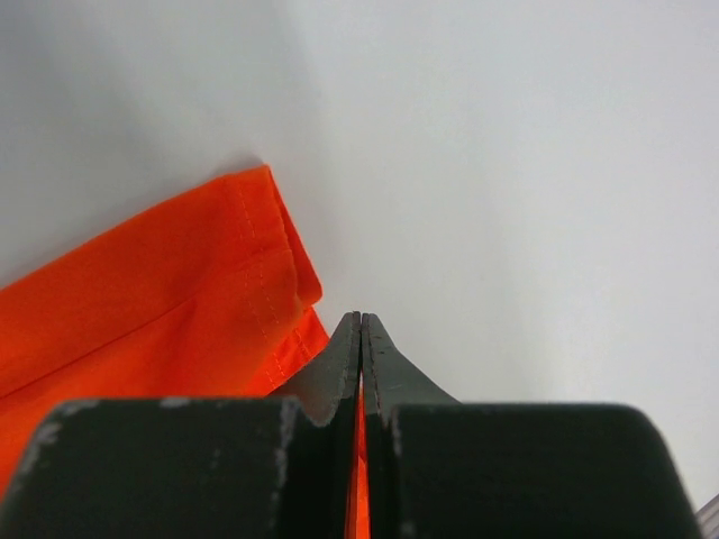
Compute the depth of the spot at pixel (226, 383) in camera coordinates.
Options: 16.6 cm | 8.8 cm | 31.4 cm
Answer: 16.6 cm
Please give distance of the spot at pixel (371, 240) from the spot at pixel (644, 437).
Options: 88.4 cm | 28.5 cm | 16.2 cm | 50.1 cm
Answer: 16.2 cm
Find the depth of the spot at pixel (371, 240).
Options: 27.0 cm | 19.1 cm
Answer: 19.1 cm
